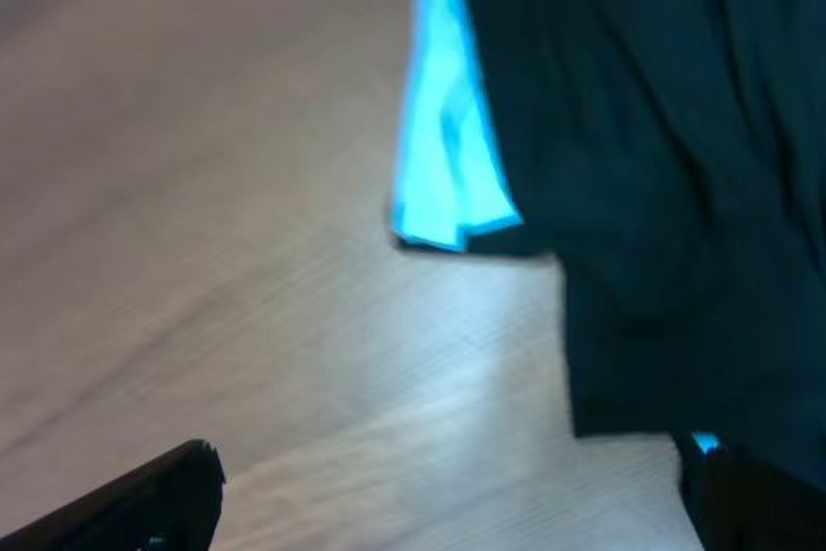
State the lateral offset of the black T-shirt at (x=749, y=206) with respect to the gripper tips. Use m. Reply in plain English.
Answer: The arm's lateral step to align the jaws with the black T-shirt at (x=749, y=206) is 0.153 m right.
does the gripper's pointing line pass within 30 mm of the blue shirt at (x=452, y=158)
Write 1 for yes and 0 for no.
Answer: 1
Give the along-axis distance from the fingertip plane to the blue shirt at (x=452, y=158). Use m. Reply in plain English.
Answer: Along the tool axis, the blue shirt at (x=452, y=158) sits beyond the tool tip by 0.227 m.
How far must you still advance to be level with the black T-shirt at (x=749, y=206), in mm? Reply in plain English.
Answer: Looking down the gripper's axis, the fingertips are behind the black T-shirt at (x=749, y=206) by 193 mm.
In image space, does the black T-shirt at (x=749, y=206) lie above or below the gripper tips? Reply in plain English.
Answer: The black T-shirt at (x=749, y=206) appears above the gripper tips in the frame.
